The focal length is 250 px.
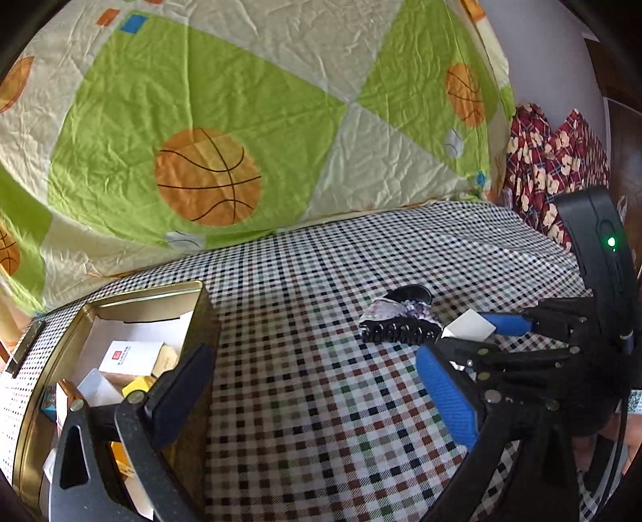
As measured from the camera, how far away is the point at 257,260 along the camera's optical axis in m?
0.35

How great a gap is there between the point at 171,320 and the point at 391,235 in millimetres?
335

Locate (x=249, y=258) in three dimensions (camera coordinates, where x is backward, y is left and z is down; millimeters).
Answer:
(-357, 96, -24)

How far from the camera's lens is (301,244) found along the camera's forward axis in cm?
38.0

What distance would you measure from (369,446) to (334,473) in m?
0.03

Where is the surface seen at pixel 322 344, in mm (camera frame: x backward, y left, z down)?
(-212, -7, 62)

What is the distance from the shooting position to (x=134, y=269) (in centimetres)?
35.8

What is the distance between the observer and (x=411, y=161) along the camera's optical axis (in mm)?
401

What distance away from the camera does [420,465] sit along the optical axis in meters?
0.11

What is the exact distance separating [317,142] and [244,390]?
1.118ft

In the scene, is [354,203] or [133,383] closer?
[133,383]

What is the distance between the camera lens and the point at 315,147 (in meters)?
0.34

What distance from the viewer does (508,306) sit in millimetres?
209

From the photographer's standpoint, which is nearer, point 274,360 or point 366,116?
point 274,360

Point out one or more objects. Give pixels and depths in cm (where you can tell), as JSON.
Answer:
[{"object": "basketball-print sheet", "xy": [209, 176], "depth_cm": 30.9}, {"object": "red patterned fabric", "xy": [550, 160]}, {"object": "cube", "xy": [467, 324], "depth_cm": 16.5}, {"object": "gold tin", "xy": [140, 295], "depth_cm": 22.8}]

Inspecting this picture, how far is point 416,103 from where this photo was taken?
0.34m

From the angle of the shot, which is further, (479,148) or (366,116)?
(479,148)

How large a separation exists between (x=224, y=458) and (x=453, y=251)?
363 mm
